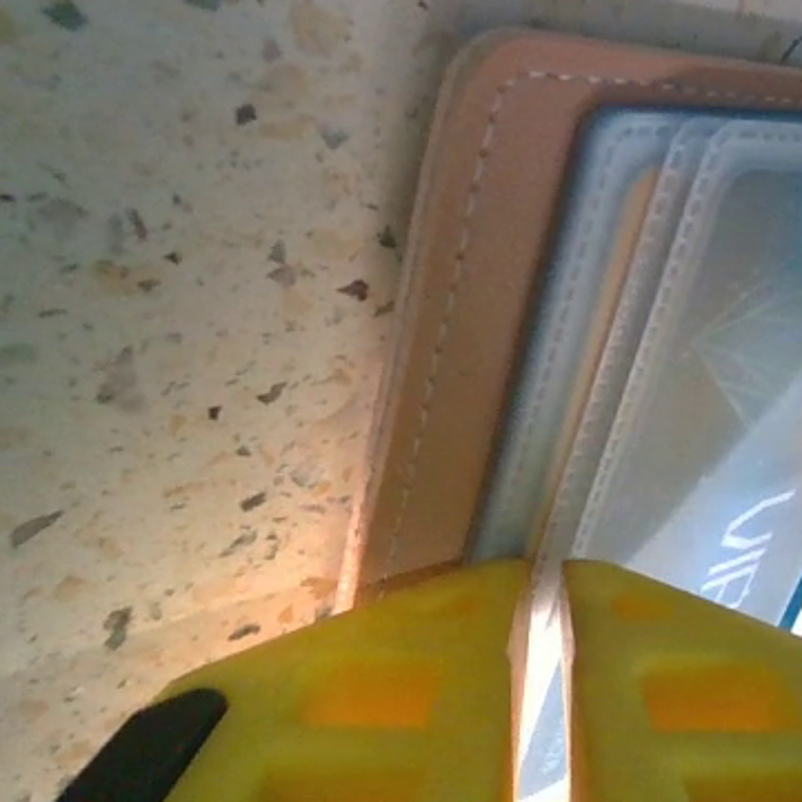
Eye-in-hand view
Q1. I need the distance between the fingertips and the credit card near [774, 356].
A1. 0.038 meters

Q2. For the gripper to line up with the card holder near [452, 334], what vertical move in the end effector's frame is needed?
A2. 0.036 meters up

